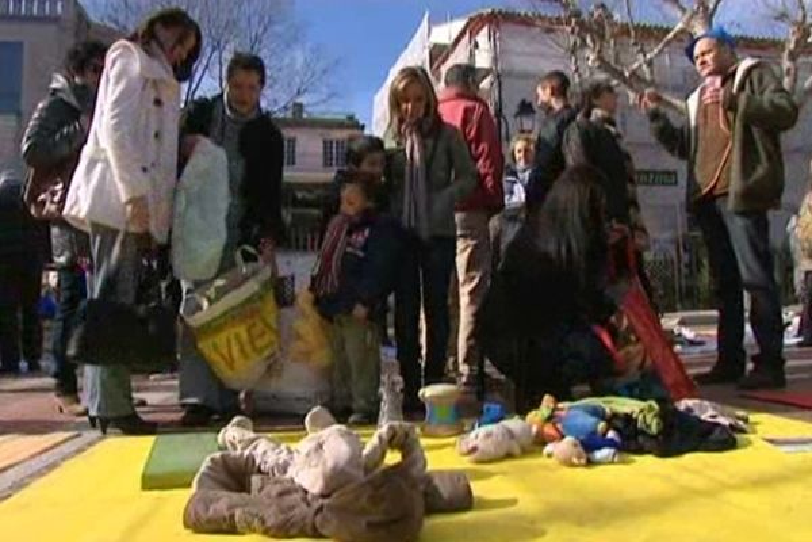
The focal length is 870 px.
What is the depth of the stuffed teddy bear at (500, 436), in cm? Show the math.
Edge pixels: (457, 450), (533, 431)
Real size ≈ 25.1 cm
Size in the image = √((533 - 457)² + (450 - 431)²) = 78 px
Depth = focal length · real size / size in the image = 870 · 25.1 / 78 = 280.0 cm
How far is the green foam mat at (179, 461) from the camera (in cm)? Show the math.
Edge pixels: (149, 449), (217, 449)
Real size ≈ 20.5 cm
Size in the image = 217 - 149 = 68 px
Depth = focal length · real size / size in the image = 870 · 20.5 / 68 = 262.3 cm
